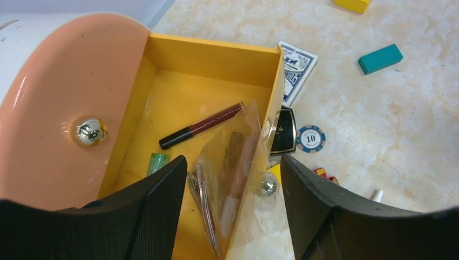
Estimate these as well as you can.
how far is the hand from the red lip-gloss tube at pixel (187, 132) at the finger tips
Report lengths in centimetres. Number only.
12.3

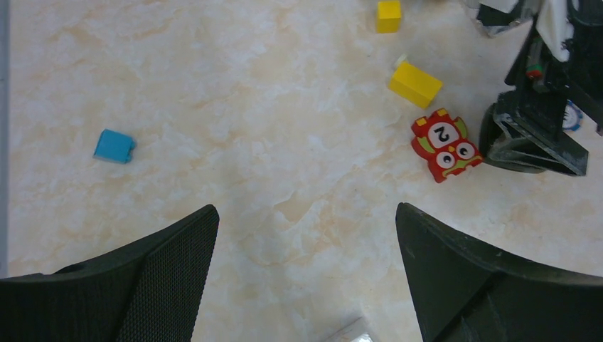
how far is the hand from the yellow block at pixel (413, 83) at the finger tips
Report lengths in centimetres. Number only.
24.2

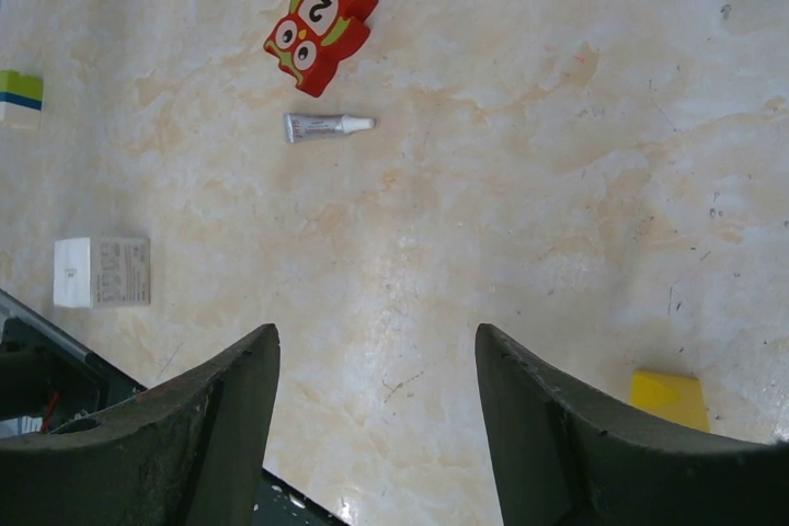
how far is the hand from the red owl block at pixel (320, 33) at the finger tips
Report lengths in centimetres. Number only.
20.9

